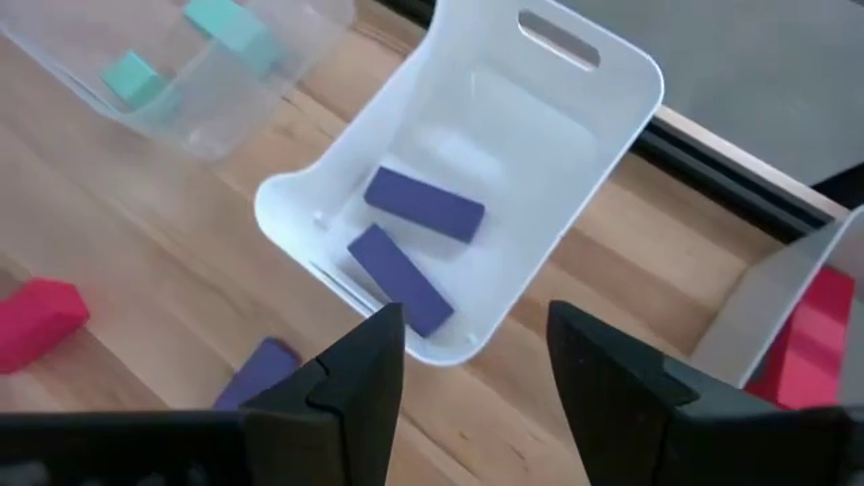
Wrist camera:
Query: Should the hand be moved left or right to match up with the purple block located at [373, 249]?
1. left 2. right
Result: 1
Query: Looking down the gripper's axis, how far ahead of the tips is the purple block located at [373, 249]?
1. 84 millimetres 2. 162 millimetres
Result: 2
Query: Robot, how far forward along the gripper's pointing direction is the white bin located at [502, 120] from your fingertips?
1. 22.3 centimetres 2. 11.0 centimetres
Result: 1
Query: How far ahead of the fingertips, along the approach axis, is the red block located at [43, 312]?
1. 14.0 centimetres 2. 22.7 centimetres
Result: 1
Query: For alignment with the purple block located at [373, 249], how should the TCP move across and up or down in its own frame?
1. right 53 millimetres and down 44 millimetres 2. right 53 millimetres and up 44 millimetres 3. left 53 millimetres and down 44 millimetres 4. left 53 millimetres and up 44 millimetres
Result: 3
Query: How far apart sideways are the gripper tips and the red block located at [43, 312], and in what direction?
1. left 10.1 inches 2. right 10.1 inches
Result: 1
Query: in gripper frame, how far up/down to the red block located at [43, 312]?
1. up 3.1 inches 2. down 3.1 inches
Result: 2
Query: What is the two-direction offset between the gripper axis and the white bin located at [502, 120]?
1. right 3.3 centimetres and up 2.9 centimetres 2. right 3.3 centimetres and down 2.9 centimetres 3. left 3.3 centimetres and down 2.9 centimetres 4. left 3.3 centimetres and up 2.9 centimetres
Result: 1
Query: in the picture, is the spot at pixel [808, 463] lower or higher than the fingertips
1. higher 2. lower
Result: 2
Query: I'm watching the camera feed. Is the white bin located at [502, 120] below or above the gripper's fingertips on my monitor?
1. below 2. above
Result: 2
